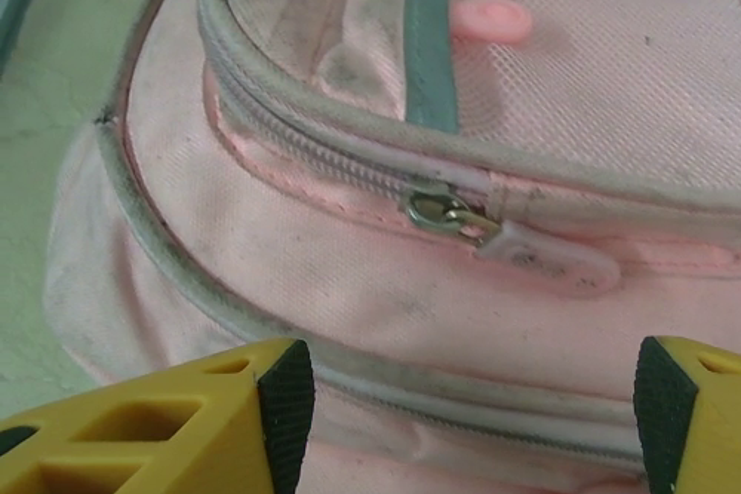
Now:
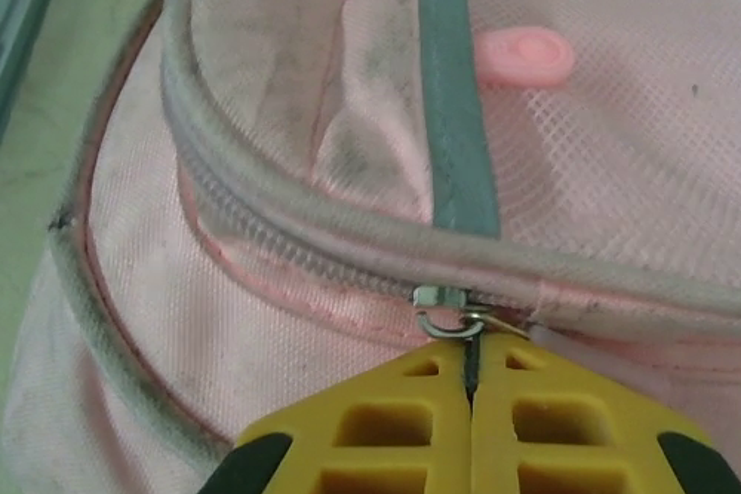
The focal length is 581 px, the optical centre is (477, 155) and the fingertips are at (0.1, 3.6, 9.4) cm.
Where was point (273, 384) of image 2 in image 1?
[272, 252]
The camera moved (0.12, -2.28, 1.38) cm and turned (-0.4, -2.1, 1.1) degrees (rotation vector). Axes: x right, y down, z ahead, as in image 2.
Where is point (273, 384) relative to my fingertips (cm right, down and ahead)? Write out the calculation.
In image 1: (272, 252)
Lens distortion: small
With the camera's turn undone = (272, 252) rotated by (0.4, 2.1, -1.1) degrees = (298, 250)
Parallax in y = 250 - 384 = -134 px
Pixels from centre = 250 - 155 = 95 px
Depth = (focal length * move down - pixels from centre * move ahead) / parallax = (581 * (-2.28) - 95 * 1.38) / (-134) = (-1324.68 - 131.1) / (-134) = -1455.78 / (-134) = 10.9 cm
Right of the camera = (x - centre x) * depth / focal length = (273 - 477) * 10.9 / 581 = -3.8 cm
Down from the camera = (y - centre y) * depth / focal length = (384 - 155) * 10.9 / 581 = 4.3 cm
Offset = (right, down, depth) - fingertips = (-3.8, 4.3, 10.9) - (0.1, 3.6, 9.4) = (-3.9, 0.7, 1.5) cm
Between the fingers? maybe
